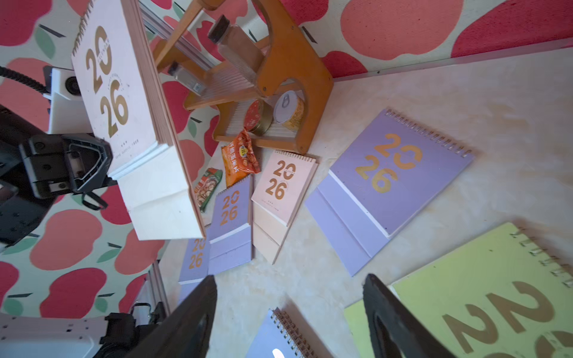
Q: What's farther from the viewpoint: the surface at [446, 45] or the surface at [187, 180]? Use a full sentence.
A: Checking the surface at [446, 45] against the surface at [187, 180], the farther from the camera turns out to be the surface at [446, 45].
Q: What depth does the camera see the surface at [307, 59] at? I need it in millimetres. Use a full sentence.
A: The camera is separated from the surface at [307, 59] by 411 millimetres.
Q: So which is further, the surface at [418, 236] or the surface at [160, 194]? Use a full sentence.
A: Comparing the surface at [418, 236] with the surface at [160, 194], the object at greater depth is the surface at [418, 236].
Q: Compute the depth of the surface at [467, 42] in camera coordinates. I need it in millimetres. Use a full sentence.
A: Seen from the camera, the surface at [467, 42] lies at a depth of 315 millimetres.
